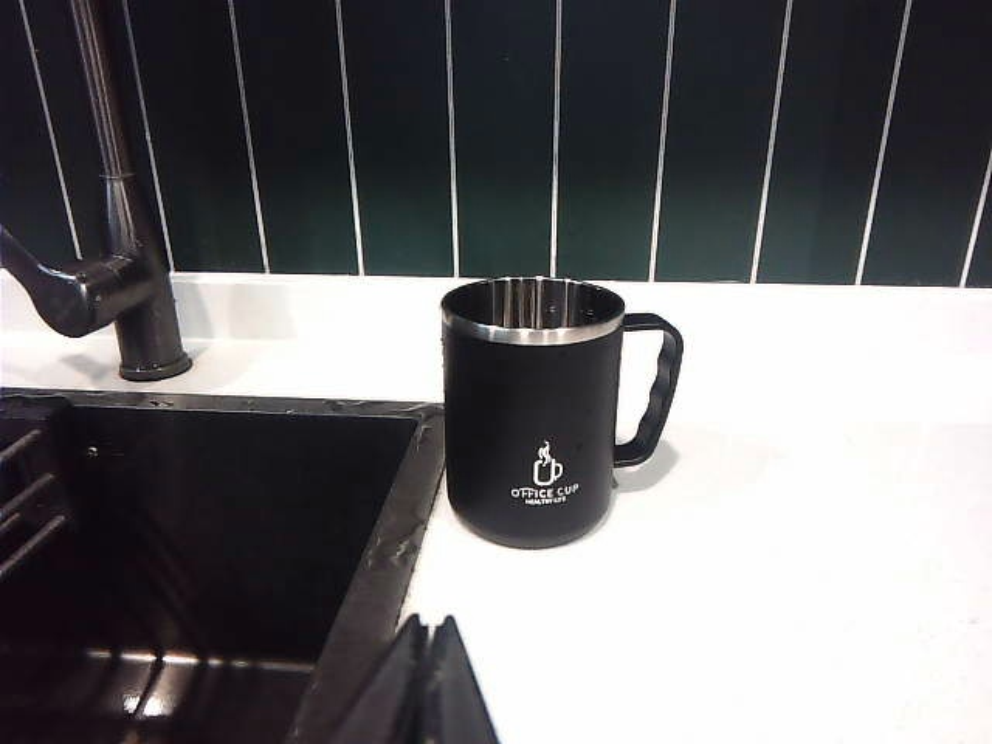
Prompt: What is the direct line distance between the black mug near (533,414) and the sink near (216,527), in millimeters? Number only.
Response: 297

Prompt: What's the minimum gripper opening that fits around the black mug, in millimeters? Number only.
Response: 114

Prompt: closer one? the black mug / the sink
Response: black mug

